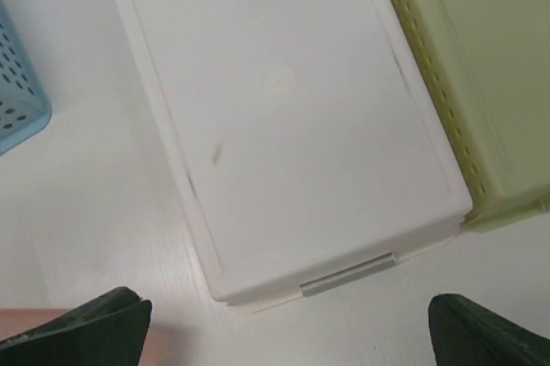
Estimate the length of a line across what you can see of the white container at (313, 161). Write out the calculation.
Real span ≈ 18.6 cm
Edges: (165, 145), (413, 62)
Apparent span = √((413 − 165)² + (145 − 62)²) = 262 px
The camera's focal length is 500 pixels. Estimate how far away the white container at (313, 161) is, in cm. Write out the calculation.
Distance from the camera = focal length × real span / apparent span = 500 × 18.6 / 262 = 35.5 cm
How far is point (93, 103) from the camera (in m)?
0.458
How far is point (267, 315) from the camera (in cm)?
42.7
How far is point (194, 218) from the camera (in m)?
0.354
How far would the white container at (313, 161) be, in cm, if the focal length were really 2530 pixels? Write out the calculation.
Distance from the camera = focal length × real span / apparent span = 2530 × 18.6 / 262 = 179.6 cm
